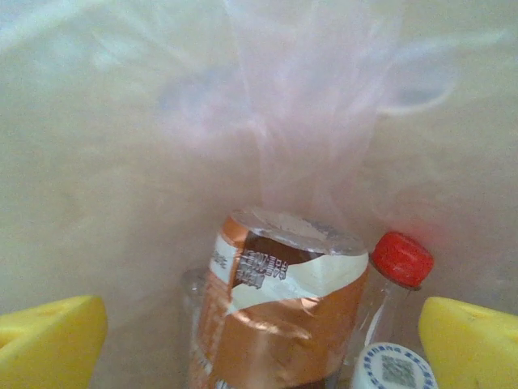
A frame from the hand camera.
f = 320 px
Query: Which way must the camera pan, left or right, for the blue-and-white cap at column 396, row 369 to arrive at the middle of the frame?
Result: Right
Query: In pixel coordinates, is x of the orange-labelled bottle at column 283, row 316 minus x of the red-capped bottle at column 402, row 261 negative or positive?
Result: Negative
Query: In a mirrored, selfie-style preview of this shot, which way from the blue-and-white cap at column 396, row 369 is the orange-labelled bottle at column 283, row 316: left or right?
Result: Right
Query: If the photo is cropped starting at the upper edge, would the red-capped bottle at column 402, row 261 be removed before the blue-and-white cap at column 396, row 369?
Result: Yes
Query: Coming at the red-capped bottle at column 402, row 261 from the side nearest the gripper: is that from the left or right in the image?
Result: Left
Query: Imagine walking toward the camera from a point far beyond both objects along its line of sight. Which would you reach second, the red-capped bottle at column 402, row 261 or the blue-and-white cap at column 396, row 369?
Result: The blue-and-white cap
